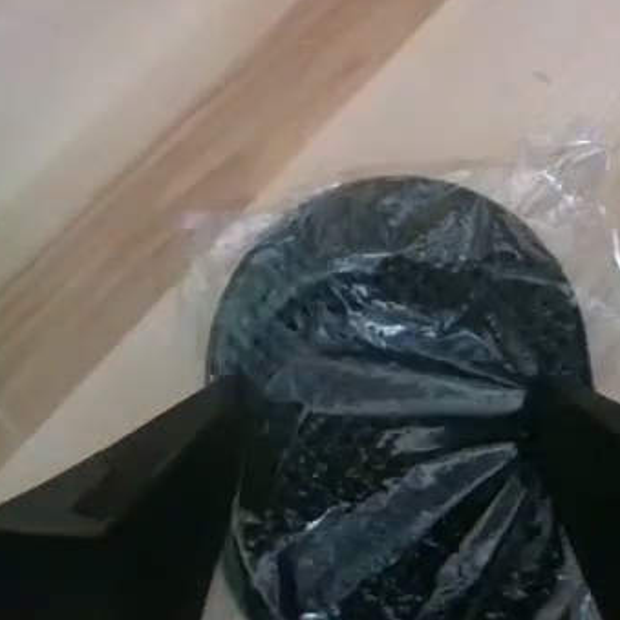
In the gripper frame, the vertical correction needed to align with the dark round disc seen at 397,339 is fifteen millimetres up.
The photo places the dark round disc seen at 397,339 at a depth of ninety-nine millimetres.
